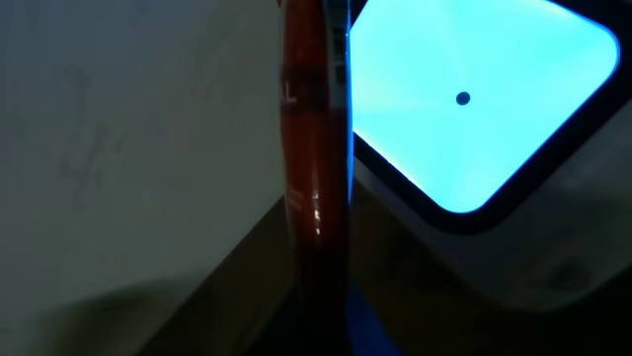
depth of the spot at pixel (130,269)
I need it in mm.
around 316 mm
Which has the larger distance to the camera, the spot at pixel (146,185) or the spot at pixel (63,338)?
the spot at pixel (63,338)
Report the depth value at the spot at pixel (340,232). I need it in mm.
around 63 mm
Need the farther of the spot at pixel (601,134) and the spot at pixel (383,257) from the camera.
the spot at pixel (383,257)
How far away from the viewer does the spot at pixel (48,87) sit (mm)?
around 154 mm
